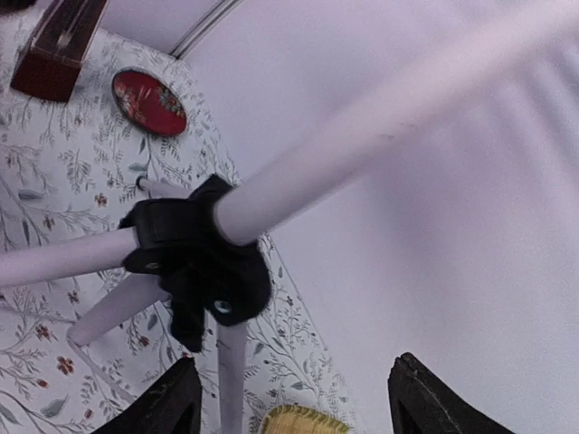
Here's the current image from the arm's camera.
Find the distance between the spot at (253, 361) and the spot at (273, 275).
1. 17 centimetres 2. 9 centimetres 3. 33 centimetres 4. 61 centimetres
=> 1
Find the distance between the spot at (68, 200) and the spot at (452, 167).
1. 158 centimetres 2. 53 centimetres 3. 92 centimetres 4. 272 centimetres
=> 2
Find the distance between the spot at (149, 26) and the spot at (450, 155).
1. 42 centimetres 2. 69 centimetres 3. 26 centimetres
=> 2
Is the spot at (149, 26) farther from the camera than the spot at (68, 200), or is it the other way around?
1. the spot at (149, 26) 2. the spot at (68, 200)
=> 1
